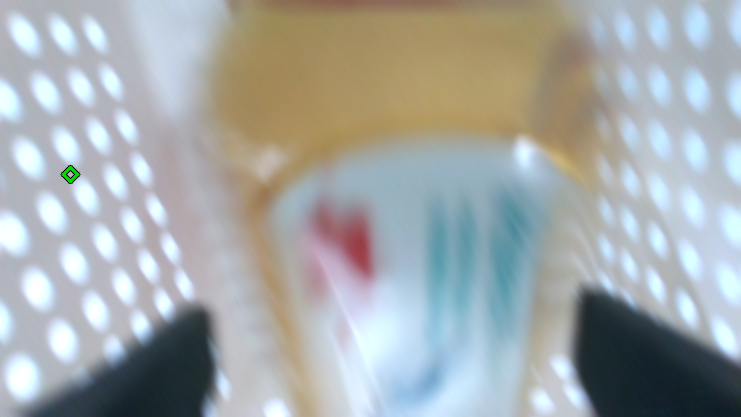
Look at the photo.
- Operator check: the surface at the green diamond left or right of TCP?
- Left
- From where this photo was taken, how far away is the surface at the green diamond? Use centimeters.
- Around 18.0 cm
